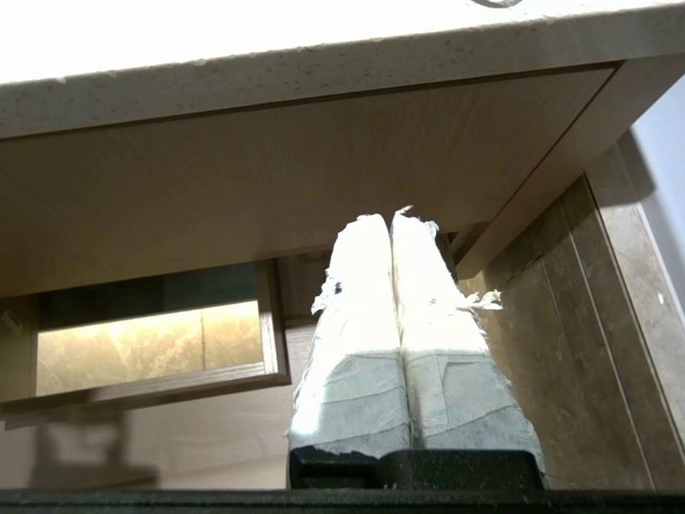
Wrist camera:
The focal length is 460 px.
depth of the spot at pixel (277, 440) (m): 0.698
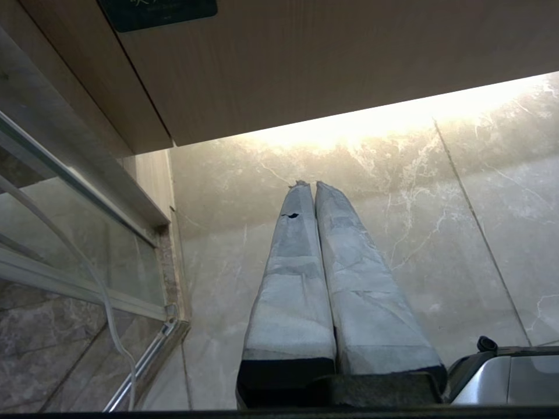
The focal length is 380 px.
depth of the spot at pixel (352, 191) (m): 0.739
